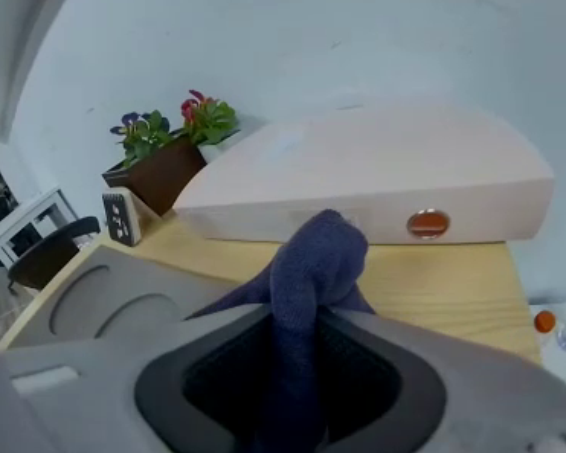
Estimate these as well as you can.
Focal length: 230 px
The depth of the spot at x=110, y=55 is 40.5cm.
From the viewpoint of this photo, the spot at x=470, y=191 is 11.3cm away.
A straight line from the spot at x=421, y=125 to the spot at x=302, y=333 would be 21.1cm long.
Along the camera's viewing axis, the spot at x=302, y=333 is 9.3cm out.
